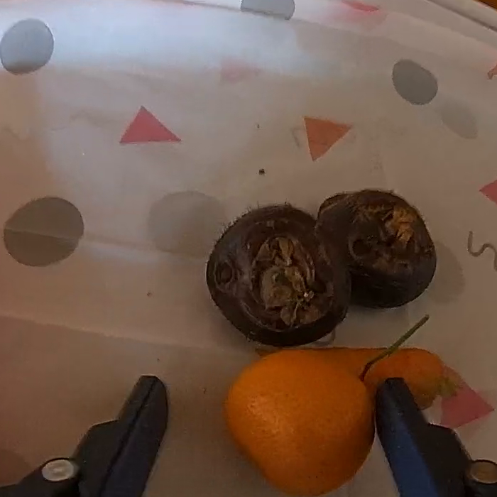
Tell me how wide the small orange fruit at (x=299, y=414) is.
about 1.3 inches
